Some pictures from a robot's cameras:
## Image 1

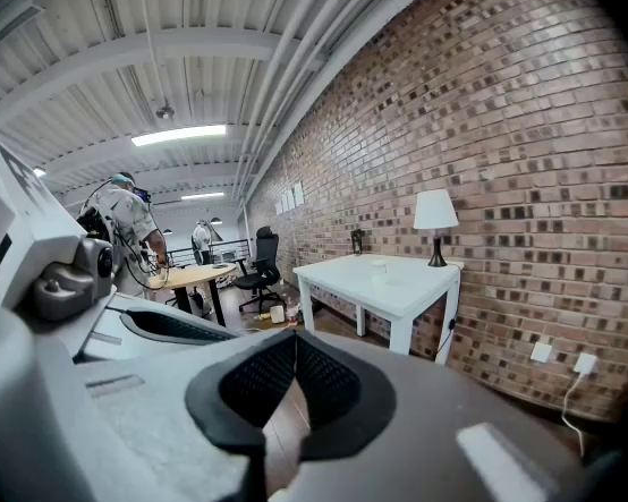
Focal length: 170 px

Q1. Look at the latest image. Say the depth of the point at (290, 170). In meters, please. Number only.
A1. 2.33

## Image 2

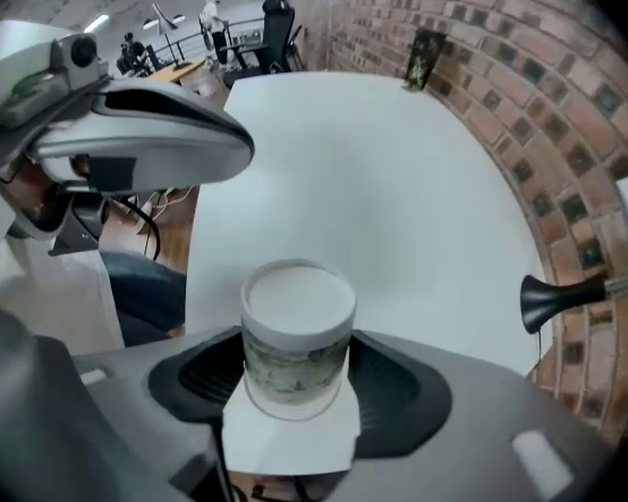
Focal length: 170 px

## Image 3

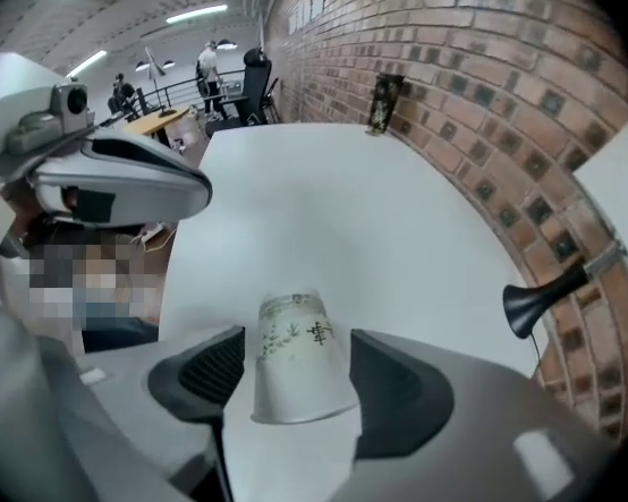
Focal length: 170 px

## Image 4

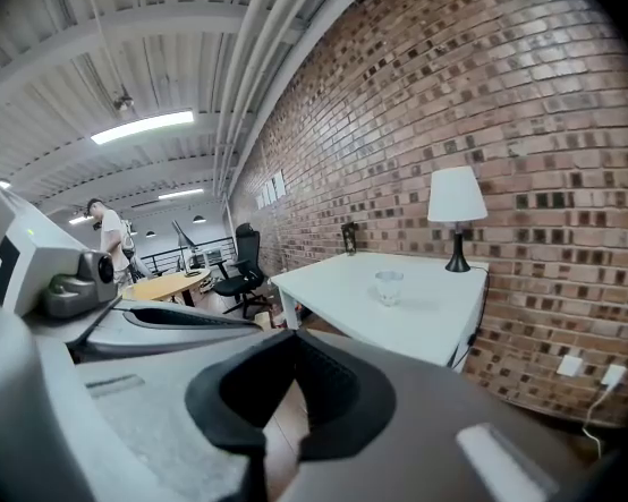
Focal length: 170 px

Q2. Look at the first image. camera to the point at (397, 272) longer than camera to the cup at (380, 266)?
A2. Yes.

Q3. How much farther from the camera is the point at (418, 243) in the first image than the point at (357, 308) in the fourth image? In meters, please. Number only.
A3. 0.49

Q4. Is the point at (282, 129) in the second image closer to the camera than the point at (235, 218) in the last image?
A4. Yes.

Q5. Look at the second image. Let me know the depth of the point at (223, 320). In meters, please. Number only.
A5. 0.16

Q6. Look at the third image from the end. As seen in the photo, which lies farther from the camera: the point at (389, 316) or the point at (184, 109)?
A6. point at (389, 316)

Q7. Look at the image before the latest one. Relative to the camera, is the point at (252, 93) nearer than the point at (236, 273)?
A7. No.

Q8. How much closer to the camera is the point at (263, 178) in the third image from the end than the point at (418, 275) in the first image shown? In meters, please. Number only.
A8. 0.49

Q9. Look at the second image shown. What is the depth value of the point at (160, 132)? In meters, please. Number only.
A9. 0.04

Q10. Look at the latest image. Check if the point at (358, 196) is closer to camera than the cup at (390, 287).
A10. No.

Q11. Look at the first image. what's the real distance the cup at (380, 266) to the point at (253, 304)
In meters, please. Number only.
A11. 2.25

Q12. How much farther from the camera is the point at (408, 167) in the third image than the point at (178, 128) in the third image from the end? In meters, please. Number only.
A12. 0.34

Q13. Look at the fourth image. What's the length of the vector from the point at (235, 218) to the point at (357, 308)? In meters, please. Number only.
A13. 4.57

